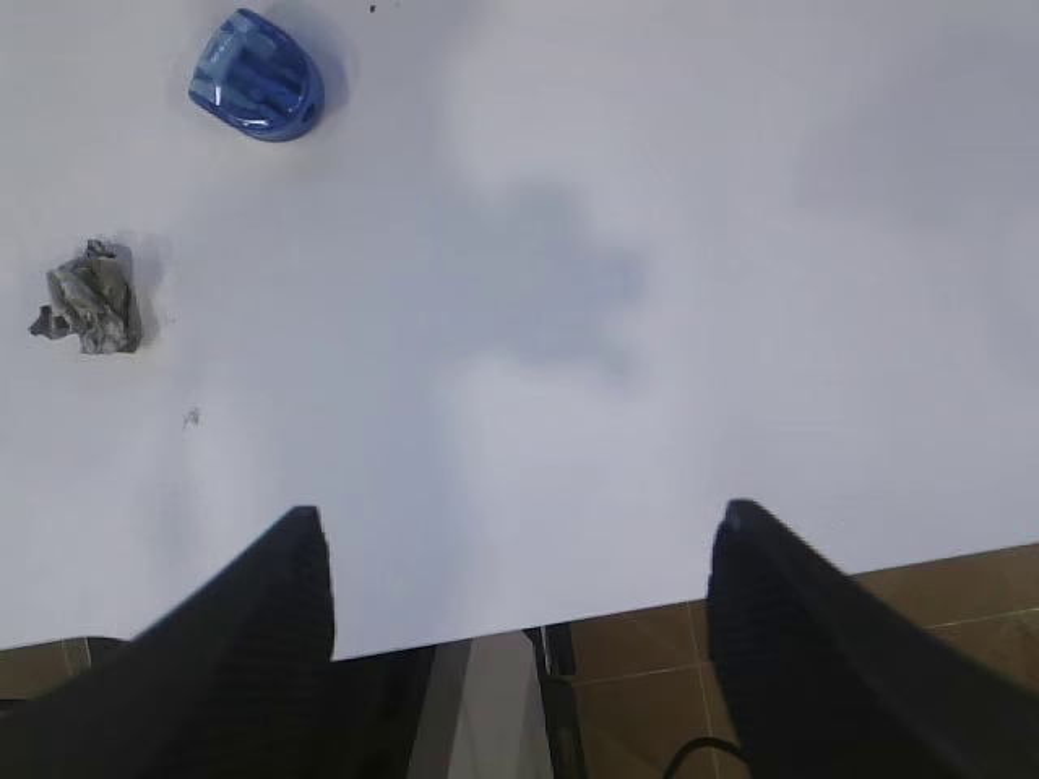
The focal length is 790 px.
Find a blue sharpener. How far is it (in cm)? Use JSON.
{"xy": [257, 73], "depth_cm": 26.6}
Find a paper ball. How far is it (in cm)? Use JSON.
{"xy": [94, 299], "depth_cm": 26.9}
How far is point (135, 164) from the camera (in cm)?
28.4
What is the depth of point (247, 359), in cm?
28.7
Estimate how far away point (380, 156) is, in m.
0.281
